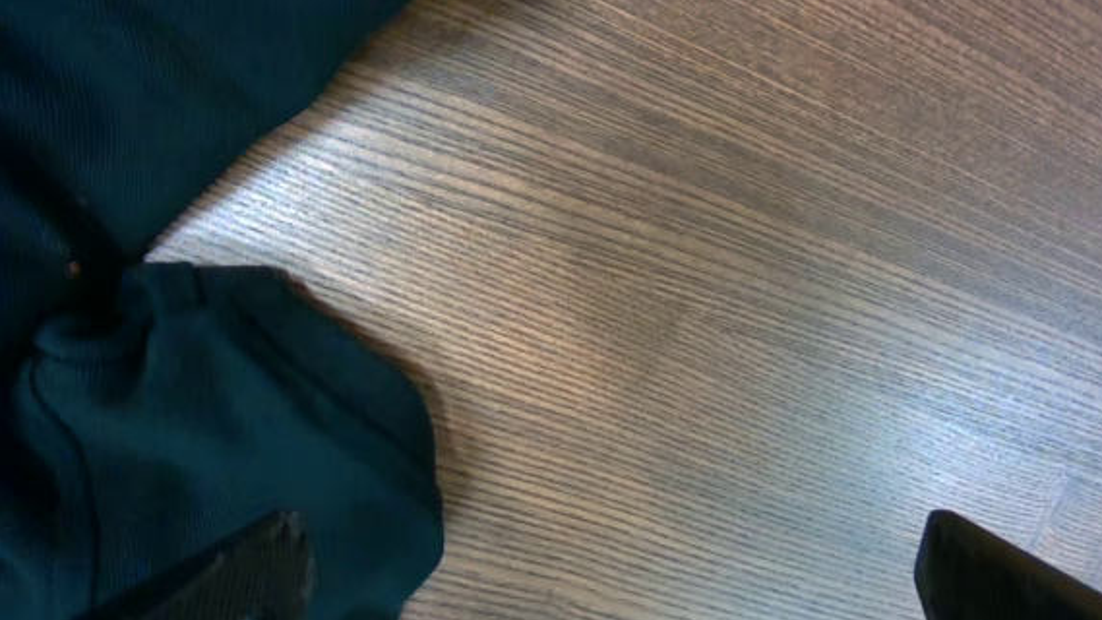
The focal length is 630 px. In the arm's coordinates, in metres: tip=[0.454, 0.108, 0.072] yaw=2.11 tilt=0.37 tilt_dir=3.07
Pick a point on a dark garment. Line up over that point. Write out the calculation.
Dark garment: pixel (202, 413)
Spot straight below the gripper: (553, 394)
Offset right in the image ≈ -0.079 m
Offset up in the image ≈ 0.006 m (as if seen from straight overhead; perspective puts the point's pixel below the landing spot)
Image right, in the arm's axes = (cos(yaw), sin(yaw)) = (cos(2.11), sin(2.11)) = (-0.513, 0.858)
Image up, in the arm's axes = (-sin(yaw), cos(yaw)) = (-0.858, -0.513)
Move = offset right × image right + offset up × image up = -0.079 × (-0.513, 0.858) + 0.006 × (-0.858, -0.513) = (0.035, -0.071) m
Target = tip + move = (0.454, 0.108) + (0.035, -0.071) = (0.489, 0.037) m
Length of the move = √(0.035² + (-0.071)²) = 0.079 m
Already lined up (within 0.02 m)? 0.079 ≥ 0.02, so no
